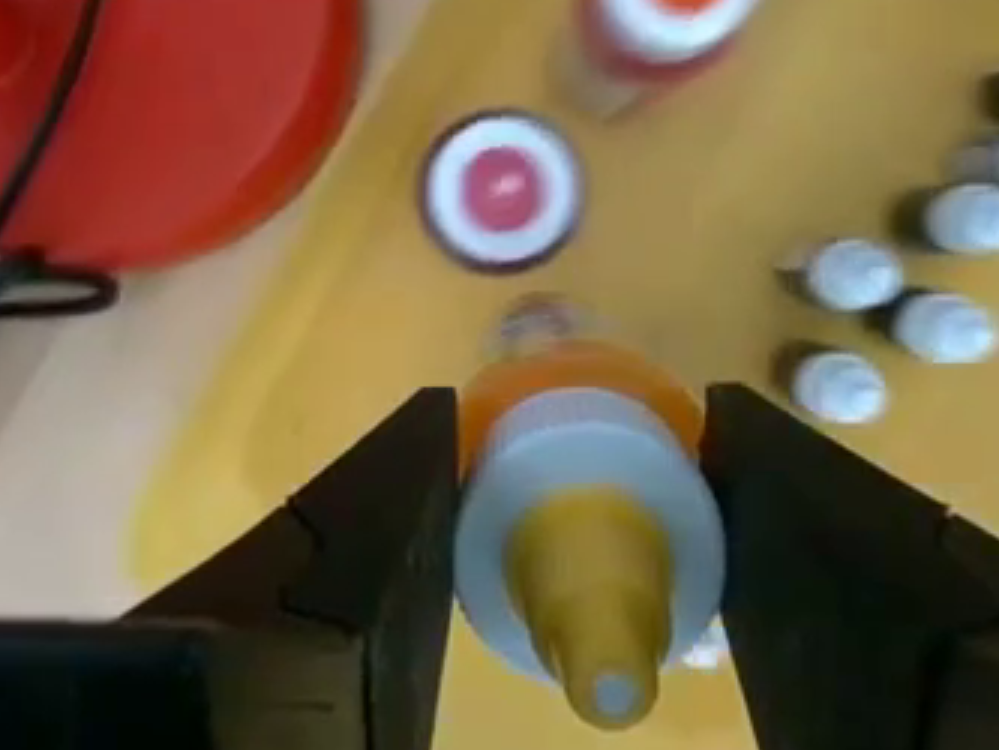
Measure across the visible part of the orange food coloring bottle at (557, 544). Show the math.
Real size ~ 3.2 cm
Opposite edges: (489, 646), (671, 377)
Size in the image = sqrt((671 - 489)**2 + (646 - 377)**2) = 325 px
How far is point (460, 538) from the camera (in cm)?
9.2
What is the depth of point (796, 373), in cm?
25.5
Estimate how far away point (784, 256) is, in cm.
27.7
